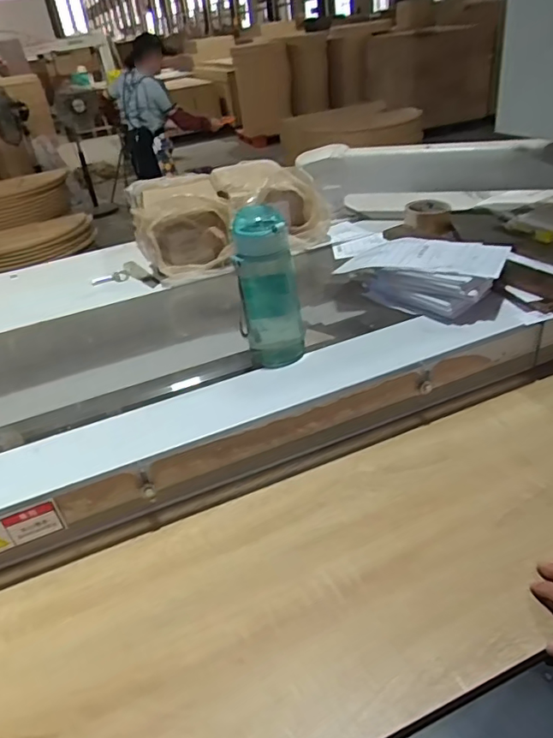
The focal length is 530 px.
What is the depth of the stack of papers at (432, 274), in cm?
78.9
